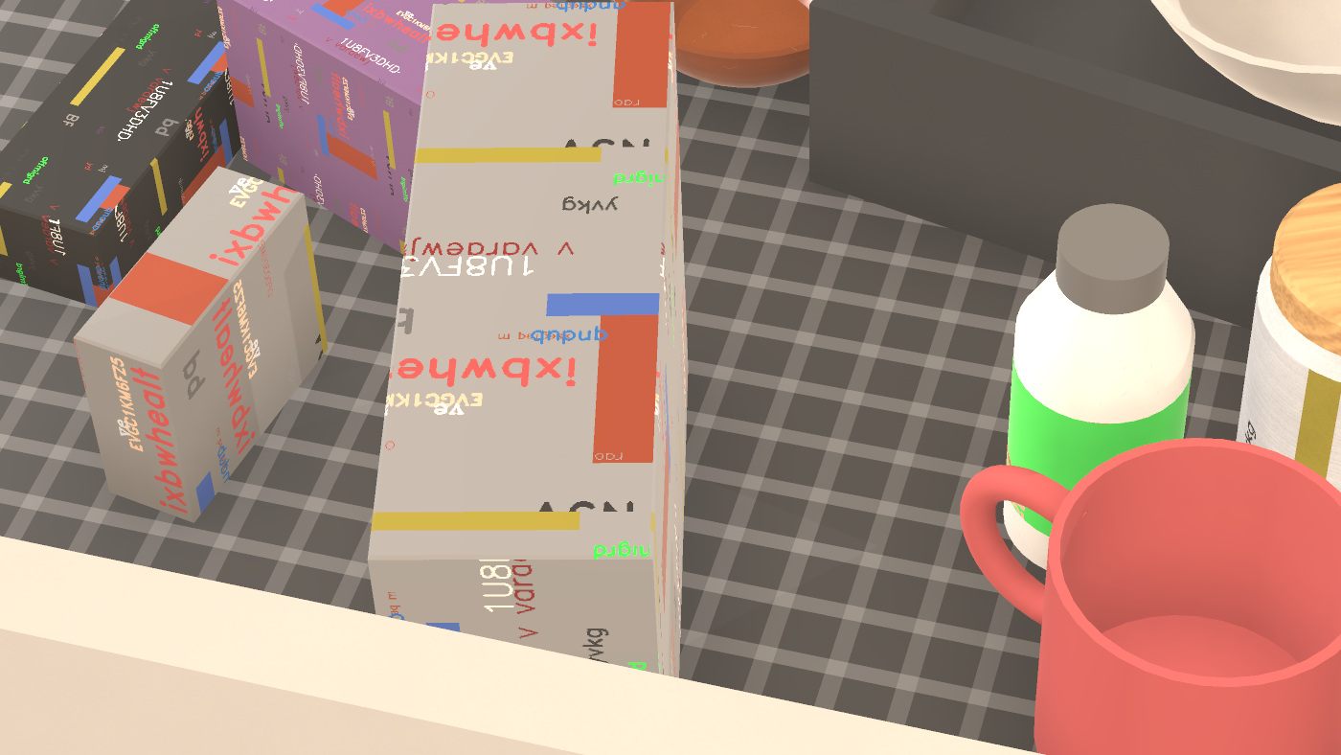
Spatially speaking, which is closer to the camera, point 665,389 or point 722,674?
point 665,389

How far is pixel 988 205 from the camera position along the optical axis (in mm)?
1024

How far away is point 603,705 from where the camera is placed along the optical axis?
55.5 centimetres

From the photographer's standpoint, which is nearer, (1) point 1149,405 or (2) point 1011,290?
(1) point 1149,405

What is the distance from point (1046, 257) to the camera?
40.45 inches

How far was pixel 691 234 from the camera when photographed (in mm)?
1042

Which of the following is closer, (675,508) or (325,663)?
(325,663)

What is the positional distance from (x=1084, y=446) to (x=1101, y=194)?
0.419 ft

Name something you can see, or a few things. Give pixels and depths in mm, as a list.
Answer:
- mug (1177, 599): 916 mm
- box (203, 343): 932 mm

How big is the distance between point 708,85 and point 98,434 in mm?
257

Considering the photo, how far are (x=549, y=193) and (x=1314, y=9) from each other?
35.6 centimetres

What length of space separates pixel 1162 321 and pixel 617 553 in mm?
201

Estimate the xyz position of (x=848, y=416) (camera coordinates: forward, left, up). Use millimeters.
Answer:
(985, -54, -12)

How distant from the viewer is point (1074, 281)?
869mm

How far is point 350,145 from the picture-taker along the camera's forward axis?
1.021 meters

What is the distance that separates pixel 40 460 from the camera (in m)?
0.982

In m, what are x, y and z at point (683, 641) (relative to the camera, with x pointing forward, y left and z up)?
(0.926, -0.004, -0.076)

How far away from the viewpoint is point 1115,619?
0.916 meters
